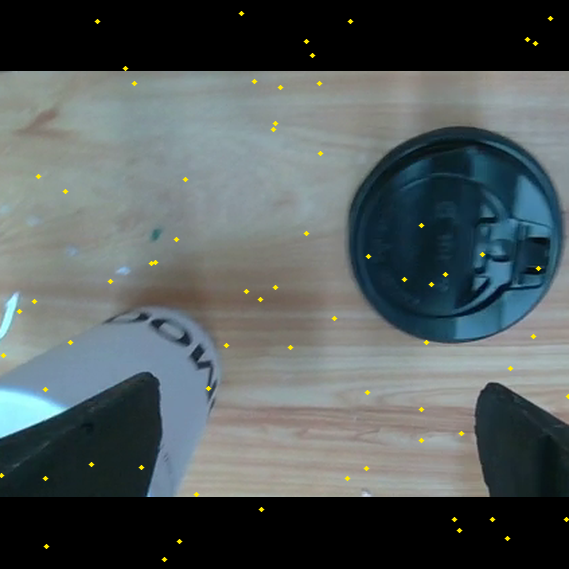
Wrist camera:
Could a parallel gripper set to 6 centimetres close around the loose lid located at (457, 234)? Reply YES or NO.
NO

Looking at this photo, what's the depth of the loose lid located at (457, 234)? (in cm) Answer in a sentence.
The loose lid located at (457, 234) has a depth from the camera of 23.0 centimetres.

